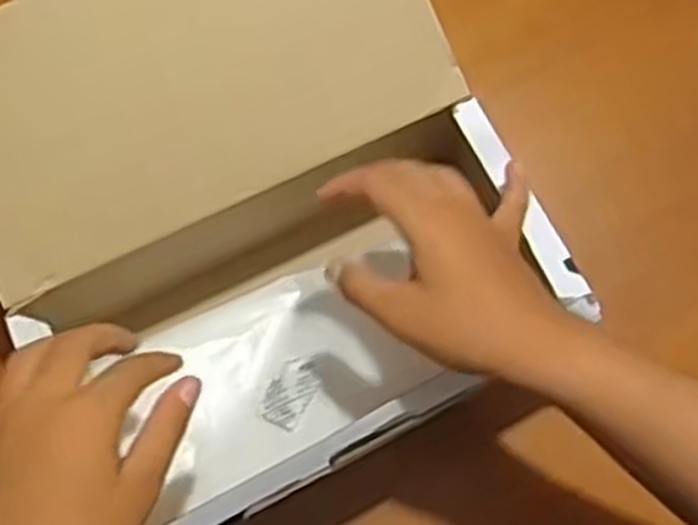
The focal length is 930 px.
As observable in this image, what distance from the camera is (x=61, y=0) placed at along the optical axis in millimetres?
485

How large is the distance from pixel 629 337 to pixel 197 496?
31.1cm

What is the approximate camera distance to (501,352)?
0.414m

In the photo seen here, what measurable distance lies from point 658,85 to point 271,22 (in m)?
0.293

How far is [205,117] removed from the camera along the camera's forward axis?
513 millimetres

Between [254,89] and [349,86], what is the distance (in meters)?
0.053

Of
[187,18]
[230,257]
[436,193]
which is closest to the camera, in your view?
[436,193]

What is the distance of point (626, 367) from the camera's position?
400mm

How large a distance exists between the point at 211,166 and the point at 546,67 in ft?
0.920

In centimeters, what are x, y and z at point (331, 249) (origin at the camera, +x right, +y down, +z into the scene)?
(-1.1, -0.8, 58.3)

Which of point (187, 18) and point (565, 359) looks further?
point (187, 18)

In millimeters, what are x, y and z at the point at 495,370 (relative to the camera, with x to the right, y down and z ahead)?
(65, 47, 415)

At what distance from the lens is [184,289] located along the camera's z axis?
23.65 inches

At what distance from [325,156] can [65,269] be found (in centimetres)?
15.2

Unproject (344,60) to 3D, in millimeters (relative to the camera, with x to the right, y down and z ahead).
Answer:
(-2, -115, 520)

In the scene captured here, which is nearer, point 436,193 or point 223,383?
point 436,193

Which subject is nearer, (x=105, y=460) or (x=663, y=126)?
(x=105, y=460)

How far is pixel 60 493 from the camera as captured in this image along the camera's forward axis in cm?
37.8

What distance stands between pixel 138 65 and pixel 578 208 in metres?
0.328

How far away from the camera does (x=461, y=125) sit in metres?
0.515

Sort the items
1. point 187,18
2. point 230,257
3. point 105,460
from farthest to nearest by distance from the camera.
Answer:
point 230,257, point 187,18, point 105,460

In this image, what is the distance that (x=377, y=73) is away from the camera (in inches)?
20.55

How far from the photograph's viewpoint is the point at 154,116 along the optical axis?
0.507m
